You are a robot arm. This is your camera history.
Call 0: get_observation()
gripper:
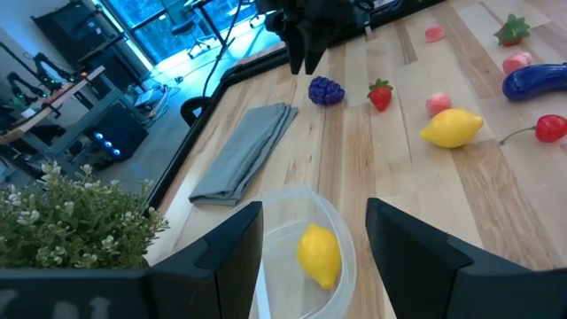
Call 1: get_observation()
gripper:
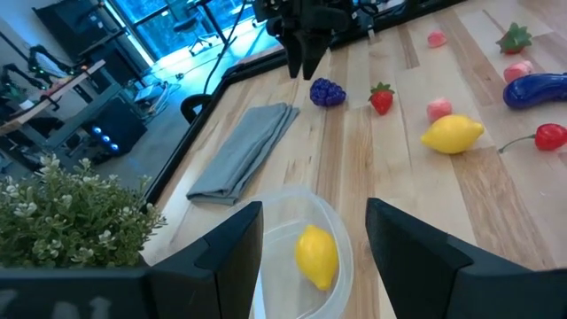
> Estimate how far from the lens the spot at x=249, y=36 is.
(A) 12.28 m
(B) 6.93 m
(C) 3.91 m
C
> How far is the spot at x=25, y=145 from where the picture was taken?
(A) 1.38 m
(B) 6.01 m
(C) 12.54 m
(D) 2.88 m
D
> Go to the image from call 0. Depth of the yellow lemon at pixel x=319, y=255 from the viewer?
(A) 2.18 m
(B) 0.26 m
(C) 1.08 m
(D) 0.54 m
B
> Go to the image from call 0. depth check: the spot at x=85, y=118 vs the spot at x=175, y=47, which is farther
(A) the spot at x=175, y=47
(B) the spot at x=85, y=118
A
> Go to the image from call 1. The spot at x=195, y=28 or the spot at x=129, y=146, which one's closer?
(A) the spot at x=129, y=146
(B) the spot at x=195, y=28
A
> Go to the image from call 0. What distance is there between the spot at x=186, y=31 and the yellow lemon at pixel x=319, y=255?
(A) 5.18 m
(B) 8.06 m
A
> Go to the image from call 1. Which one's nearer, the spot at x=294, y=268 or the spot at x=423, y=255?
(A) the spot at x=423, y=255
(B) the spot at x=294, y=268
A
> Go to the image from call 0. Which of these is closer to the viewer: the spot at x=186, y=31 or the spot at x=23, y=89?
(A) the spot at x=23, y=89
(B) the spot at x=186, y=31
A
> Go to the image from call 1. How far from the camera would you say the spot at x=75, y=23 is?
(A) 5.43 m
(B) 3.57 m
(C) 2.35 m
B
